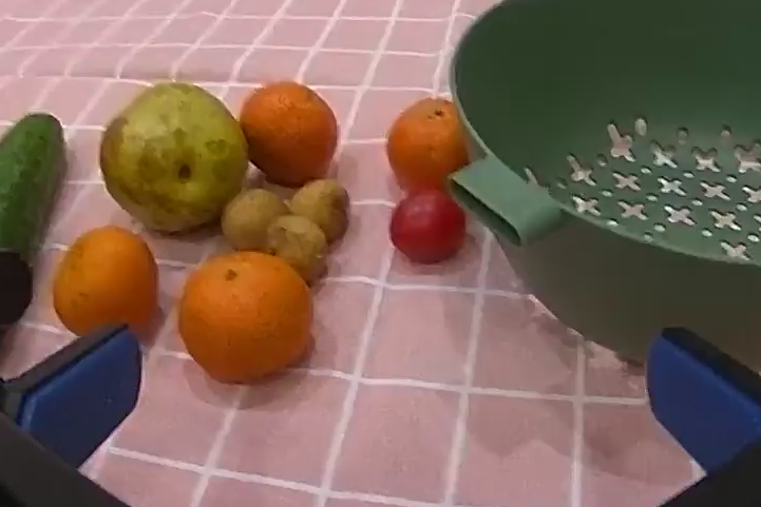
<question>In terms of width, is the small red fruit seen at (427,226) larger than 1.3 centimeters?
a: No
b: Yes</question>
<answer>b: Yes</answer>
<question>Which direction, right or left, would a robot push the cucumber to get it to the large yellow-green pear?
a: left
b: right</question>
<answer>b: right</answer>
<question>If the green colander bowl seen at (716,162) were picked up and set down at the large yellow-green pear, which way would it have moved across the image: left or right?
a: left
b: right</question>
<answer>a: left</answer>
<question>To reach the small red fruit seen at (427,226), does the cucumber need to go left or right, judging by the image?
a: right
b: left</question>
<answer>a: right</answer>
